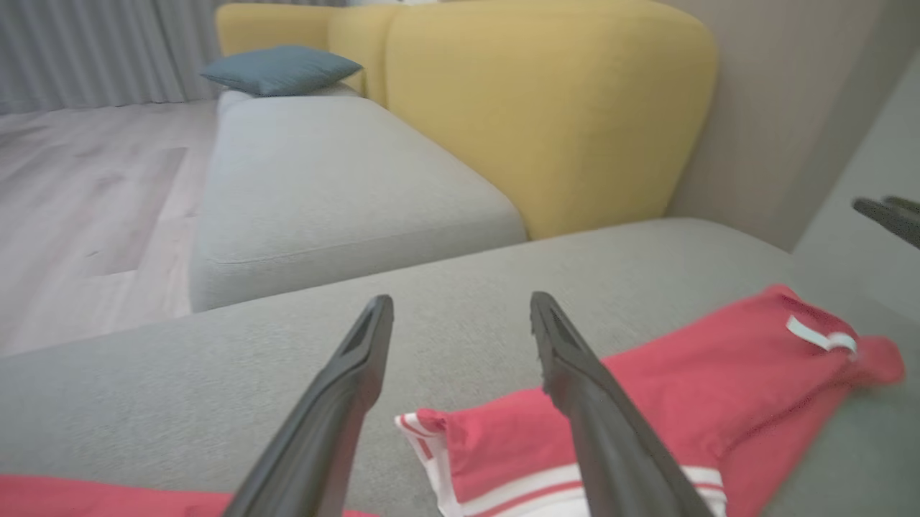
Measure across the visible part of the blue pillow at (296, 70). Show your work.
Physical size ≈ 65.5 cm
Edge pixels: (200, 75), (361, 67)
Size in the image = √((361 − 200)² + (75 − 67)²) = 161 px
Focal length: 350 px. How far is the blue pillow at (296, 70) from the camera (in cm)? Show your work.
Depth = focal length × physical size ÷ size in the image = 350 × 65.5 ÷ 161 = 142.4 cm
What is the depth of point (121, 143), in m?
1.84
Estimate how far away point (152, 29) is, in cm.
243.1
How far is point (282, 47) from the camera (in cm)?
149.6
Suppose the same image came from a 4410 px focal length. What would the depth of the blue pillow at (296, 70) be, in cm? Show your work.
Depth = focal length × physical size ÷ size in the image = 4410 × 65.5 ÷ 161 = 1794.1 cm
